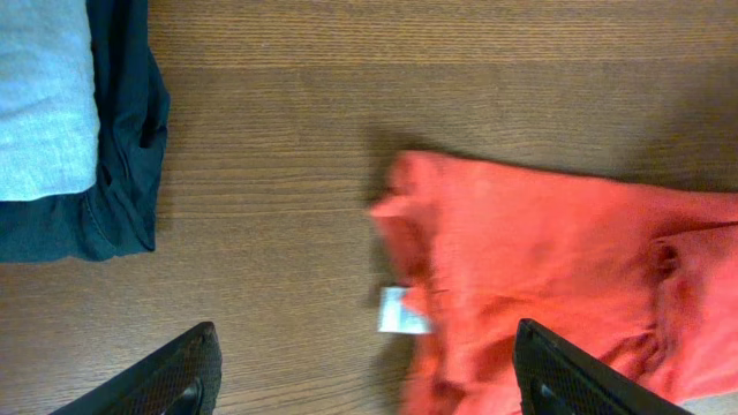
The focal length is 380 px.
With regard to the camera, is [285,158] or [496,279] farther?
[496,279]

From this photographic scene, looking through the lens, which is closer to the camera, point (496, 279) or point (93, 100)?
point (93, 100)

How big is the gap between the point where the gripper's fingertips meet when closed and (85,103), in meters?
0.19

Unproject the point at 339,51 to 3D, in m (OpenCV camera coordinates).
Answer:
(-0.022, -0.113, 0.267)

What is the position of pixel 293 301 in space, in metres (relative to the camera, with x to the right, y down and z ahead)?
(-0.059, 0.071, 0.287)

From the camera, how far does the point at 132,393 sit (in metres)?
0.06

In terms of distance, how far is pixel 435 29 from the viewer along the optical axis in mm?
276

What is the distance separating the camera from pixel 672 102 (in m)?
0.32

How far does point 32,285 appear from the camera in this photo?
0.26 meters

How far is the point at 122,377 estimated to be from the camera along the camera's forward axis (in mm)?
66

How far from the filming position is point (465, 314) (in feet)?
1.02

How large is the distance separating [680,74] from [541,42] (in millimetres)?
134

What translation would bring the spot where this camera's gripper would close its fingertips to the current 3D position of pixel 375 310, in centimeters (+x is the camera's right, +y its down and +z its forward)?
(0.5, 4.8, 20.4)

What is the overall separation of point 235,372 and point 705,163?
440mm

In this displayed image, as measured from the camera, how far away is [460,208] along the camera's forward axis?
28.8cm

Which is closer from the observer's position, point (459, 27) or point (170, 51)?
point (170, 51)

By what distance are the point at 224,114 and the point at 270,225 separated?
85mm

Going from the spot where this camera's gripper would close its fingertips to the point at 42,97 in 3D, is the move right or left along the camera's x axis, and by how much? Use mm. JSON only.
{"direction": "left", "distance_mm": 154}

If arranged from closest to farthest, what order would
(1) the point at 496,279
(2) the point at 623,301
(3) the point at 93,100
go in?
(3) the point at 93,100
(1) the point at 496,279
(2) the point at 623,301

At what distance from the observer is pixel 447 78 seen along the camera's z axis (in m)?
0.28

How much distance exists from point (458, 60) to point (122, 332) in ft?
1.05

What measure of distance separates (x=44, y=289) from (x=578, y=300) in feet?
1.37

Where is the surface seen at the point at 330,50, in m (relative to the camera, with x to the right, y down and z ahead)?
(-0.028, -0.113, 0.266)

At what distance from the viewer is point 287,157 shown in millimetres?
272

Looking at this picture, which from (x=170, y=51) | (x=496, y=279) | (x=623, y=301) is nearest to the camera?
(x=170, y=51)

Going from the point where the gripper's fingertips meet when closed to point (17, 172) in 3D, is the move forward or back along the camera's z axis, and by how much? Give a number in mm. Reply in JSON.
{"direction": "forward", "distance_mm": 83}

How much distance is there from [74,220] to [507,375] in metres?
0.34
